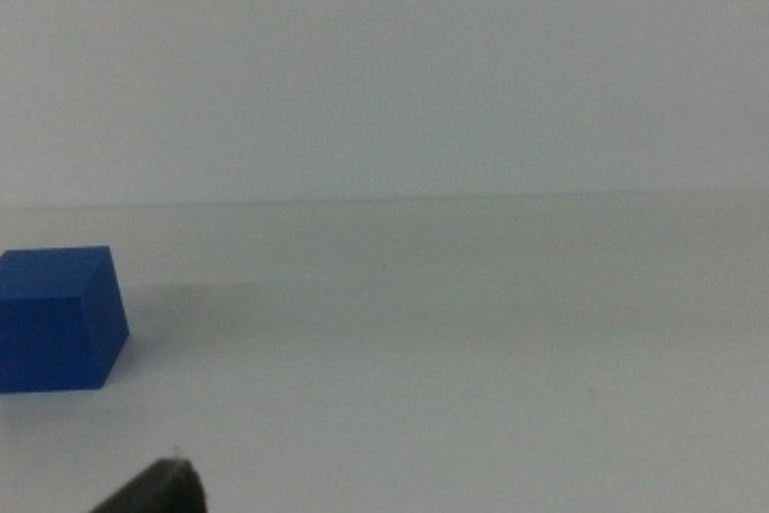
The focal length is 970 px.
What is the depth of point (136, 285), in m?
0.551
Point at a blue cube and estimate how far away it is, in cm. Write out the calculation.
Pixel: (48, 315)
Edges: (44, 251), (50, 389)
Size in the image = sqrt((50 - 44)^2 + (389 - 251)^2) = 138 px
True size ≈ 6.7 cm
Depth = focal length * true size / size in the image = 970 * 6.7 / 138 = 47.1 cm
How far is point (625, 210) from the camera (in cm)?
62.3
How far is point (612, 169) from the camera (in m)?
0.639
